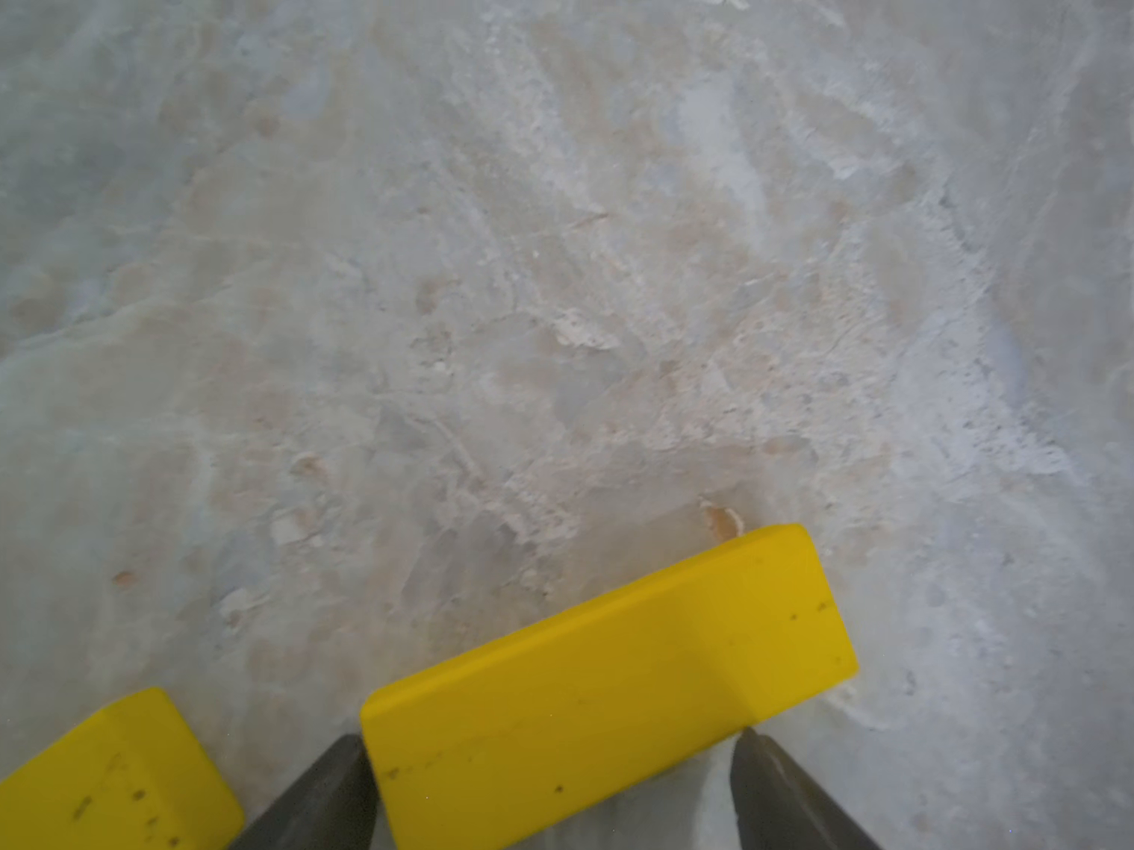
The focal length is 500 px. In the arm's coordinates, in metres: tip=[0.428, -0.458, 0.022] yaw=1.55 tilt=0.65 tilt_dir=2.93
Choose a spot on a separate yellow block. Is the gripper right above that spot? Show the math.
Separate yellow block: pixel (607, 698)
Going straight down, the gripper lands at: (560, 753)
Error right in the image ≈ 0.007 m
Error up in the image ≈ 0.011 m
Image right, in the arm's axes = (cos(yaw), sin(yaw)) = (cos(1.55), sin(1.55)) = (0.021, 1.000)
Image up, in the arm's axes = (-sin(yaw), cos(yaw)) = (-1.000, 0.021)
Move = error right × image right + error up × image up = 0.007 × (0.021, 1.000) + 0.011 × (-1.000, 0.021) = (-0.011, 0.007) m
New position = tip + move = (0.428, -0.458) + (-0.011, 0.007) = (0.417, -0.451) m
Distance to move = √((-0.011)² + 0.007²) = 0.013 m
Lined up (within 0.02 m)? 0.013 < 0.02, so yes
